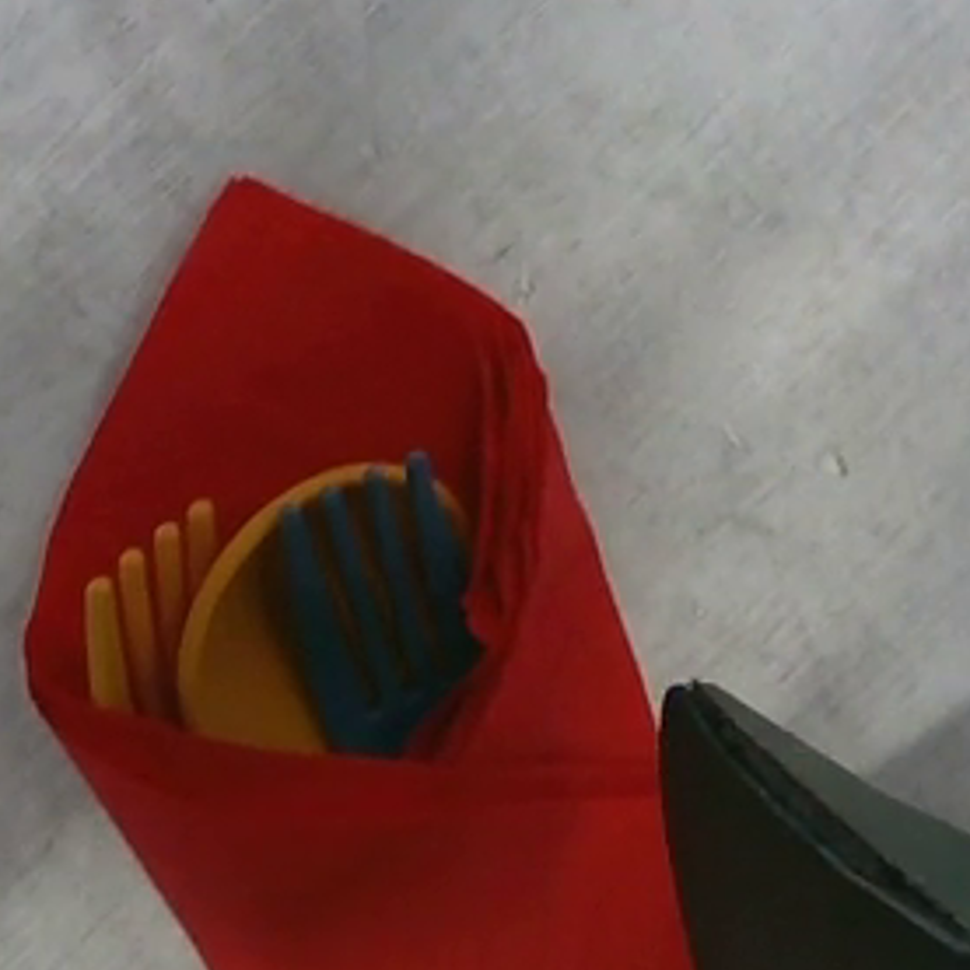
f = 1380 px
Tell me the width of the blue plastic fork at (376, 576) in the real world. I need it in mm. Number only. 20
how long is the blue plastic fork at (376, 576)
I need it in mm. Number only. 30
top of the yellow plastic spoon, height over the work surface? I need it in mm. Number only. 15
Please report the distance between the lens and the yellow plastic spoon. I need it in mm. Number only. 159
